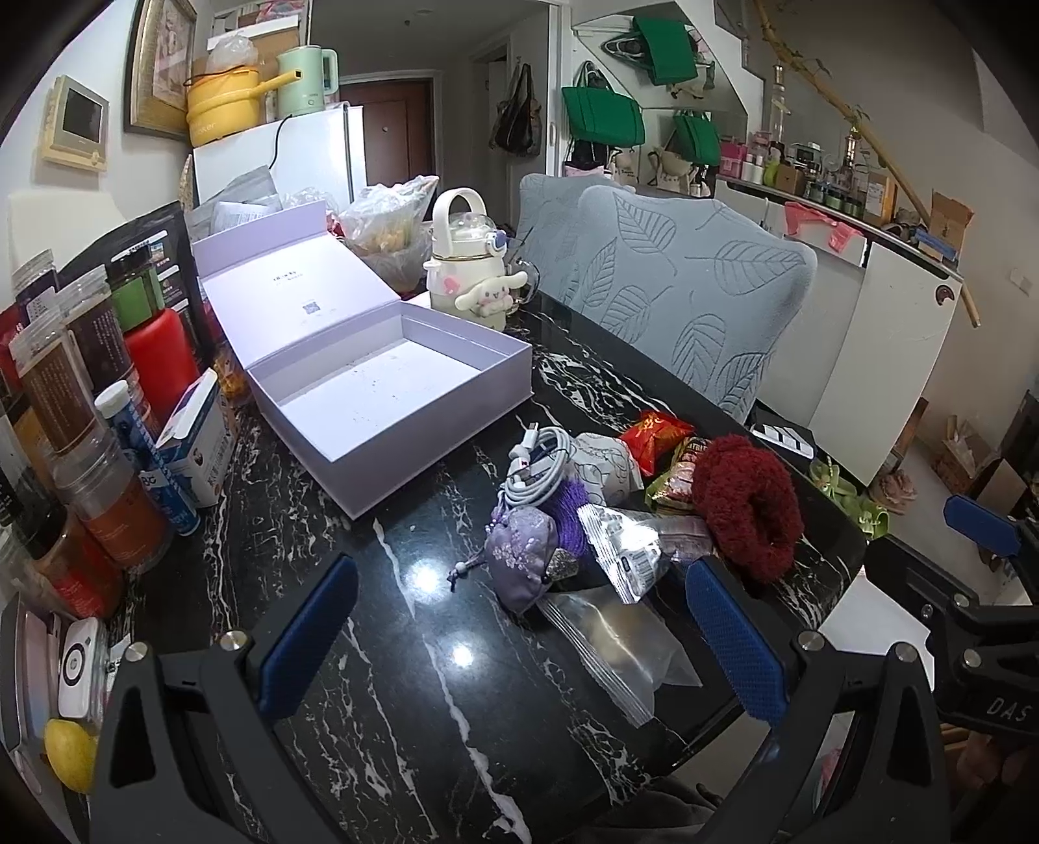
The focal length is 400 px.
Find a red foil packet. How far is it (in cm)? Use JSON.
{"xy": [658, 432], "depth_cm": 31.5}
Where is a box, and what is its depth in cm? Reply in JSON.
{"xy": [369, 385], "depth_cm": 42.3}
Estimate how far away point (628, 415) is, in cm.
38.9
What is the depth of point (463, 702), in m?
0.185
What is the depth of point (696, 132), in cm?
169.3
